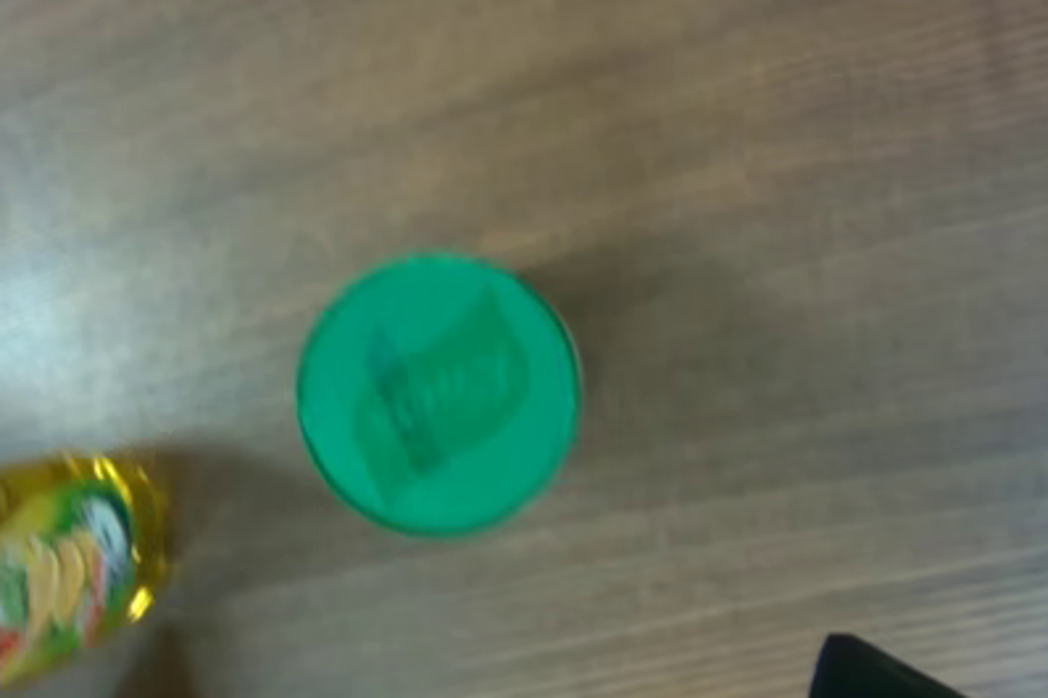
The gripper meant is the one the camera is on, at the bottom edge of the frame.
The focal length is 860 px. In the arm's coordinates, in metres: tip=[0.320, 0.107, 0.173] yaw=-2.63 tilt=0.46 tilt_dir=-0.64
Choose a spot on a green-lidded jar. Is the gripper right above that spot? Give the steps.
Green-lidded jar: pixel (441, 391)
Spot straight below the gripper: (489, 513)
Error right in the image: about -0.012 m
Error up in the image: about 0.027 m
Image right, in the arm's axes = (cos(yaw), sin(yaw)) = (cos(-2.63), sin(-2.63)) = (-0.872, -0.490)
Image up, in the arm's axes = (-sin(yaw), cos(yaw)) = (0.490, -0.872)
Move = error right * image right + error up * image up = -0.012 * (-0.872, -0.490) + 0.027 * (0.490, -0.872) = (0.024, -0.018) m
New position = tip + move = (0.320, 0.107) + (0.024, -0.018) = (0.344, 0.089) m
Distance to move = sqrt(0.024^2 + (-0.018)^2) = 0.030 m
Lined up (within 0.02 m)? 0.030 >= 0.02, so no
